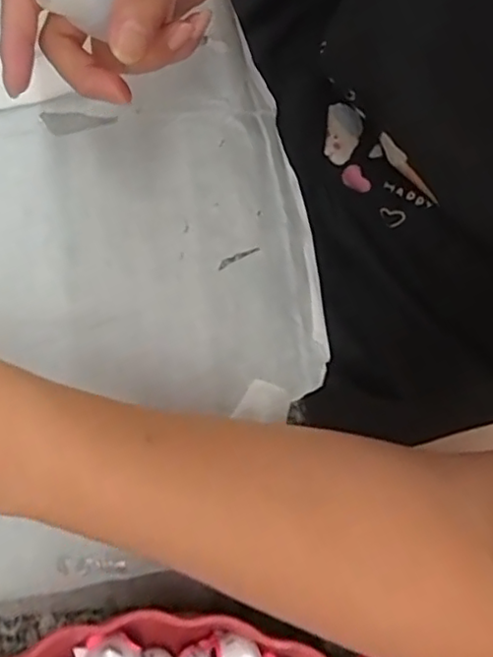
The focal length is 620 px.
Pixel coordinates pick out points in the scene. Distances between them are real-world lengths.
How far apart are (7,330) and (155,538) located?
0.406 feet

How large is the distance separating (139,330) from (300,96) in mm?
198

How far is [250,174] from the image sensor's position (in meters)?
0.312

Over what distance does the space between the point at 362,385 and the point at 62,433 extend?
23.8cm

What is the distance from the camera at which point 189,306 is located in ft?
0.997

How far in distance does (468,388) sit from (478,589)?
0.610 feet

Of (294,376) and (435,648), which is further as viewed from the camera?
(294,376)

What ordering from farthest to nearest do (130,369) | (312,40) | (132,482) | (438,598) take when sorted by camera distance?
(312,40), (130,369), (438,598), (132,482)

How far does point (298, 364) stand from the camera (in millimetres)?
315

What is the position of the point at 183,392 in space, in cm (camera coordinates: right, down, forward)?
(-3.2, 2.8, 30.3)

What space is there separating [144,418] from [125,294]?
0.086m

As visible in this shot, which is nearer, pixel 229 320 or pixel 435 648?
pixel 435 648

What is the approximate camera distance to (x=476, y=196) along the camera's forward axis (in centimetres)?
26.2

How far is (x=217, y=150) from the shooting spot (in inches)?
12.06

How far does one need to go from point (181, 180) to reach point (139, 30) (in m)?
0.105

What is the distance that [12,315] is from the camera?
0.293m

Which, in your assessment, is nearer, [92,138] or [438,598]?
[438,598]

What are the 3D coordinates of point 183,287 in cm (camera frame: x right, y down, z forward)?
(-3.2, -2.2, 30.4)

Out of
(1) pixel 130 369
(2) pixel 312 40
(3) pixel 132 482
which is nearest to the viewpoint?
(3) pixel 132 482

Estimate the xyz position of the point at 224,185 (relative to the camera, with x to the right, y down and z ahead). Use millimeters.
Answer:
(-12, -74, 307)

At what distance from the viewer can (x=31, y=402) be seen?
0.219 meters

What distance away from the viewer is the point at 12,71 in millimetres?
207

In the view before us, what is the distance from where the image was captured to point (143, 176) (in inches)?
11.95
